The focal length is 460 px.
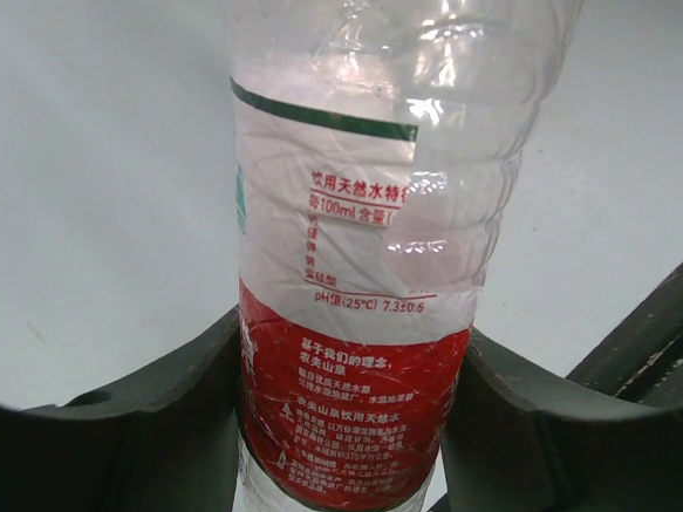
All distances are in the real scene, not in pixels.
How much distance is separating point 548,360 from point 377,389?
0.806 ft

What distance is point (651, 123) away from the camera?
0.920 feet

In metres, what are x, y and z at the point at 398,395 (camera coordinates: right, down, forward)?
(0.011, 0.027, 0.088)

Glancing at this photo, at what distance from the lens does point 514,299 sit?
297 millimetres

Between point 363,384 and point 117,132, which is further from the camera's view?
point 117,132

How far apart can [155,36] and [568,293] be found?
1.190ft

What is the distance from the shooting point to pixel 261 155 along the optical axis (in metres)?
0.077

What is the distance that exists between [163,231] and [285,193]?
0.311m

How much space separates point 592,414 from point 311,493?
6.2 centimetres

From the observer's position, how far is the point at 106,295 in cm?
36.9

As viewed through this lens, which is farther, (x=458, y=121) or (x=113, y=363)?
(x=113, y=363)

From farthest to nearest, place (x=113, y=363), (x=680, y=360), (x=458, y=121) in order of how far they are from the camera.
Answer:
(x=113, y=363) → (x=680, y=360) → (x=458, y=121)

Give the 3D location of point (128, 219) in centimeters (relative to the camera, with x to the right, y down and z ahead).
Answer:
(-17.0, -2.9, 36.6)

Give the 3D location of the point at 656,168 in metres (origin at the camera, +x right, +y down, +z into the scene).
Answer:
(0.197, -0.055, 0.279)

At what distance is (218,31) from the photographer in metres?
0.351

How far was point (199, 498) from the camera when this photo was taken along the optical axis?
8.6cm

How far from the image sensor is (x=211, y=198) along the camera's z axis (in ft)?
1.147

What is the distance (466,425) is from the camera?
95mm

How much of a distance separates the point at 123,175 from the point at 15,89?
0.134m

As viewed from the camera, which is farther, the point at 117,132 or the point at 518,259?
the point at 117,132

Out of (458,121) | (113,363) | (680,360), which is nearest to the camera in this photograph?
(458,121)

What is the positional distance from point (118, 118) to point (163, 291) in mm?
145

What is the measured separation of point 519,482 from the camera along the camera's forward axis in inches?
2.75
